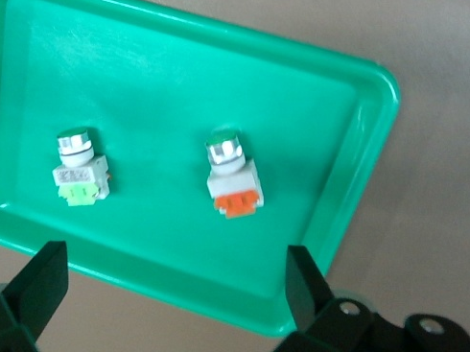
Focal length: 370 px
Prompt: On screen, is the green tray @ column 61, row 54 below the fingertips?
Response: No.

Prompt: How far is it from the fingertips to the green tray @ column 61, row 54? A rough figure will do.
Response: About 22 centimeters.

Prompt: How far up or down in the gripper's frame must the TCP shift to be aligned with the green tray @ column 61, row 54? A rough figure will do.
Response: Up: 11 centimeters.

